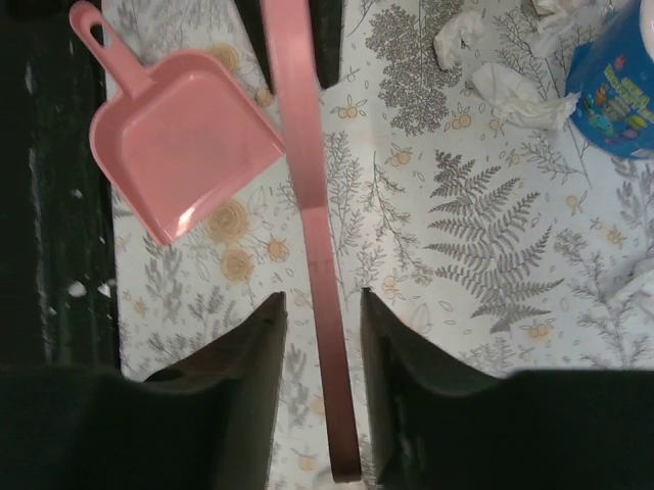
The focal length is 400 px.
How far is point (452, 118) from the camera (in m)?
0.34
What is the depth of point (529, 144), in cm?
32.8
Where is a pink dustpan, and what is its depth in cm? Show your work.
Position in the image: (180, 140)
Edge pixels: (92, 148), (209, 55)
Size in pixels = √((209 - 92)² + (148 - 55)²) = 149 px
True size ≈ 12.9 cm
Depth = focal length × true size / size in pixels = 400 × 12.9 / 149 = 34.6 cm
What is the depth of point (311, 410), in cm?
33.3
